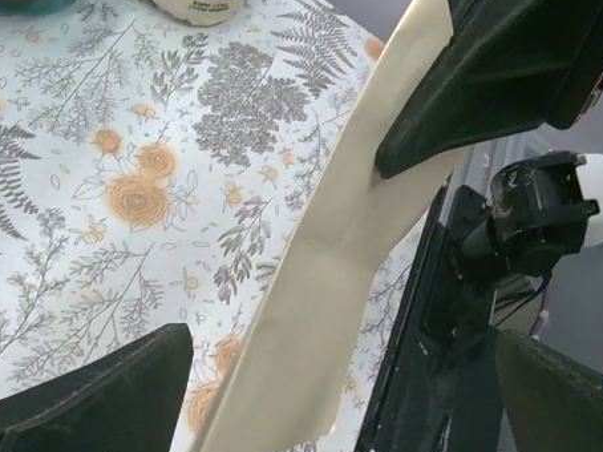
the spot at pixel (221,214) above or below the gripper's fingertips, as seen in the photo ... above
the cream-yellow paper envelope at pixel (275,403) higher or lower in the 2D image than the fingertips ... lower
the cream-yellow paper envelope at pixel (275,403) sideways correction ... left 2.0 centimeters
